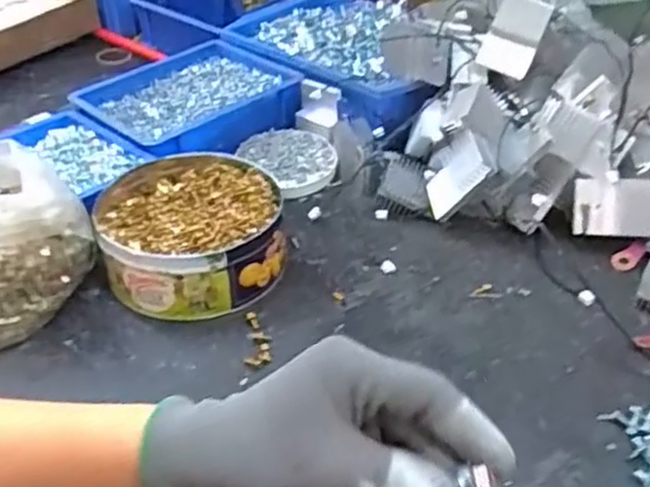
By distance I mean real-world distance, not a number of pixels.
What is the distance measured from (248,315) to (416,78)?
0.303 metres

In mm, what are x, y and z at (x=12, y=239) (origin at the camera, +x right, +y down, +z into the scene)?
(-224, -3, 525)

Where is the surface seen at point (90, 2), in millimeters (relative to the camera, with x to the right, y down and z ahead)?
(-314, -323, 984)

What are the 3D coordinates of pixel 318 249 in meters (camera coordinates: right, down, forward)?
(-0.006, 0.005, 0.643)

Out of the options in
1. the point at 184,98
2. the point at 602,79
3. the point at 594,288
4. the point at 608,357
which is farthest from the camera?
the point at 184,98

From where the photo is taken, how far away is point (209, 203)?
613 millimetres

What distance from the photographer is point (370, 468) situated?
0.303 meters

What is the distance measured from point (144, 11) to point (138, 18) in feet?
0.102

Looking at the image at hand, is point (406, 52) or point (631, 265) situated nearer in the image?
point (631, 265)

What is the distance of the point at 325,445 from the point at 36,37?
0.834m

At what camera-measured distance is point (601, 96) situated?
666 mm

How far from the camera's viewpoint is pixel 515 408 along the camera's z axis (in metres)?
0.505

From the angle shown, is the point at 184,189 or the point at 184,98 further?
the point at 184,98

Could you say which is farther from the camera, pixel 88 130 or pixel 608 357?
pixel 88 130

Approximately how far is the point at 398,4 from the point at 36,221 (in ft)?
1.519

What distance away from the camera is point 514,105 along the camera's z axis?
0.677 metres

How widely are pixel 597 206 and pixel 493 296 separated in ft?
0.388

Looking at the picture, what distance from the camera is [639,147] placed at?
64.0cm

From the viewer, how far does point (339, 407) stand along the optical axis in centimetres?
30.6

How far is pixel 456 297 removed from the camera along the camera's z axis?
0.592 meters

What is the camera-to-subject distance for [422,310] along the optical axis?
585 millimetres

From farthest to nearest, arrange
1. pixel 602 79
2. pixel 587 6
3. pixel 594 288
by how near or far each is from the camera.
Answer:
1. pixel 587 6
2. pixel 602 79
3. pixel 594 288

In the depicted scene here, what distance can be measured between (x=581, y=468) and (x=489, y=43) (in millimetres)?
392
